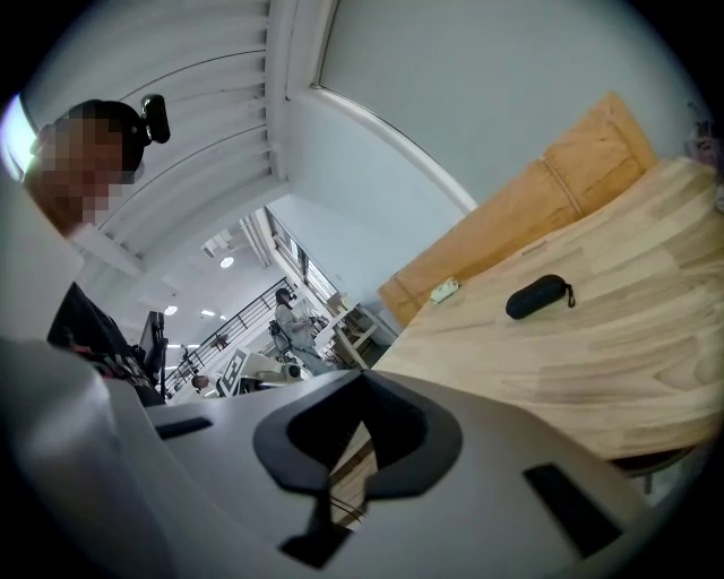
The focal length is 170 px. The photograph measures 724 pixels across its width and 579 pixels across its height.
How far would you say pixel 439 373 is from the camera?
430 mm

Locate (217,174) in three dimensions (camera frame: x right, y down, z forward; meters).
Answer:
(-1.482, -1.127, 1.257)

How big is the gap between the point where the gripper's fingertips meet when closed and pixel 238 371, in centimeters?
24.1

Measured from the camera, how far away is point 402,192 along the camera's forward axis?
92.8cm

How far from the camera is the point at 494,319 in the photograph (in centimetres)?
42.6

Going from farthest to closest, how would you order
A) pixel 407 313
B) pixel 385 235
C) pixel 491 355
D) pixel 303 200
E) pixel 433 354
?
pixel 303 200 → pixel 407 313 → pixel 385 235 → pixel 433 354 → pixel 491 355

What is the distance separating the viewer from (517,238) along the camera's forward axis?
56.8cm

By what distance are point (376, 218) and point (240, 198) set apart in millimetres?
1625

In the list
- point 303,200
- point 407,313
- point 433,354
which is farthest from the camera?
point 303,200

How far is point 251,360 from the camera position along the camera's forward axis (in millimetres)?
231

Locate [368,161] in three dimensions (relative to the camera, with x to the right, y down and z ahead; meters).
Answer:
(0.041, -0.776, 0.939)

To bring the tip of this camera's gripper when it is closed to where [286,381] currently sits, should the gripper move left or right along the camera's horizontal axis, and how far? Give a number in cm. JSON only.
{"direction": "left", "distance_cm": 11.3}

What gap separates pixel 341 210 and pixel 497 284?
134.2 centimetres

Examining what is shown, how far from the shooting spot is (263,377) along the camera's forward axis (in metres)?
0.225

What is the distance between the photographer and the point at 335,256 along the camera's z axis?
2.122 metres

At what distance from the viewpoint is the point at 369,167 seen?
3.193 feet

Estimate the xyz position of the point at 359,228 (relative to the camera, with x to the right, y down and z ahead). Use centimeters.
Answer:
(-2.2, -48.4, 145.6)

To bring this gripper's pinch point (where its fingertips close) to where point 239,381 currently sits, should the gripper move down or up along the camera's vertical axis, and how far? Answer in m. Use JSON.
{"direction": "down", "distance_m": 0.098}

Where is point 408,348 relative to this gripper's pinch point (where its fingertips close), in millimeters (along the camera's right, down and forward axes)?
(216, 235, 607)

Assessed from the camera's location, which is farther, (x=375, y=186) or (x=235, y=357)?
(x=375, y=186)

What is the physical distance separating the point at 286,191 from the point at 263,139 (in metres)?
0.701

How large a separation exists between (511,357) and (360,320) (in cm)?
219.8

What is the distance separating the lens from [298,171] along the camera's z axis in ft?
5.099

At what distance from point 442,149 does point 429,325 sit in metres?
0.961

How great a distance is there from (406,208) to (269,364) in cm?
103.6

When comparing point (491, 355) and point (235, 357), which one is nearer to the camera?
point (235, 357)

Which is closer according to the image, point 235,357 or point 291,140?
point 235,357
